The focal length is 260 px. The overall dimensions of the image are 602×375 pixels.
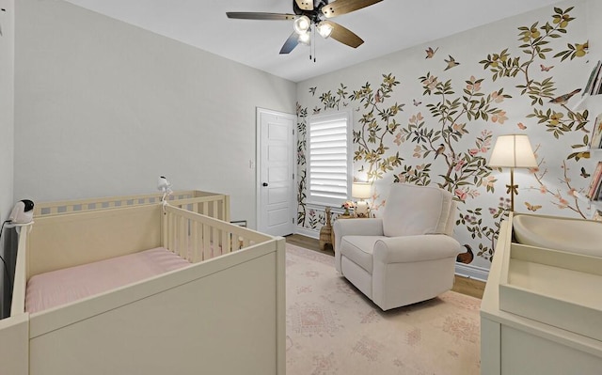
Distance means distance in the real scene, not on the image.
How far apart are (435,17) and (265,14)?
1.63 metres

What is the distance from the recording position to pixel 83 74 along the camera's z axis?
232 centimetres

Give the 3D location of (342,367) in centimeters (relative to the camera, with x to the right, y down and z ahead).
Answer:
(24, 104, 150)

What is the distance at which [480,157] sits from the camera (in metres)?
2.64

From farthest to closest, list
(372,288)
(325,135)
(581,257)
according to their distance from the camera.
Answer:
1. (325,135)
2. (372,288)
3. (581,257)

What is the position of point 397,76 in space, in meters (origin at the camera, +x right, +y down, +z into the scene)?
(1.18, -1.36, 3.21)

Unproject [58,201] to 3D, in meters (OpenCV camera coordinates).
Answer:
(-1.94, 0.11, 2.10)

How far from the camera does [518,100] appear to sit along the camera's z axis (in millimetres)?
2424

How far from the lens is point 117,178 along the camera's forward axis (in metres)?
2.53

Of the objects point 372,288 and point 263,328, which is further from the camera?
point 372,288

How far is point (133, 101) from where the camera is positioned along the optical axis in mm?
2623

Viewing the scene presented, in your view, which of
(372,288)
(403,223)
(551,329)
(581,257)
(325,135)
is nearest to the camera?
(551,329)

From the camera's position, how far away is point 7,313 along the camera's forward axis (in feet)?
4.79

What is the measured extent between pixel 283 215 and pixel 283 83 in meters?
2.10

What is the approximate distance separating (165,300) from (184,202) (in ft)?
5.21

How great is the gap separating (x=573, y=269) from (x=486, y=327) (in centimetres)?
61

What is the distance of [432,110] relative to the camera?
2.95 meters

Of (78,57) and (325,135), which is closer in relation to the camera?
(78,57)

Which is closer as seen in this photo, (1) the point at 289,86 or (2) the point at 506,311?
(2) the point at 506,311

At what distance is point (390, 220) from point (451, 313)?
3.00 ft

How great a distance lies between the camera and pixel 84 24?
2.31 meters

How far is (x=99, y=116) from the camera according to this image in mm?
2422

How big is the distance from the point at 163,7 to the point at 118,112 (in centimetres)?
104
